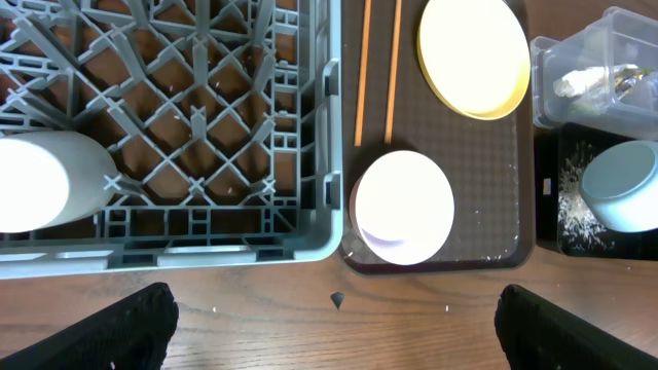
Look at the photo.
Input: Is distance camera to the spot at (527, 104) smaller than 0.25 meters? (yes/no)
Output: No.
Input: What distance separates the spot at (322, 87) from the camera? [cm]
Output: 29.0 centimeters.
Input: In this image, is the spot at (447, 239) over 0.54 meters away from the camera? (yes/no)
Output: No.
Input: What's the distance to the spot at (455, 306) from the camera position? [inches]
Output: 16.6 inches.
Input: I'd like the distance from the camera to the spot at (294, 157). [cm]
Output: 35.0 centimeters.
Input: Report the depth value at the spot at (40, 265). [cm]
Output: 20.0 centimeters.
